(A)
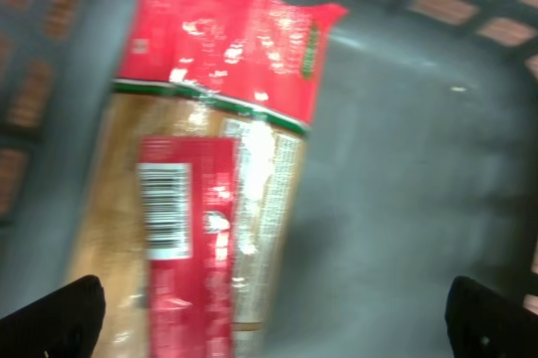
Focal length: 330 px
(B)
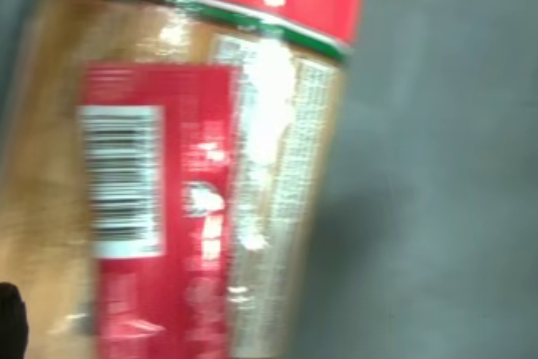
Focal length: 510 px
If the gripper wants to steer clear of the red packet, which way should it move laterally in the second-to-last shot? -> Right.
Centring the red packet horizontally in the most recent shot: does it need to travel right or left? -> Right.
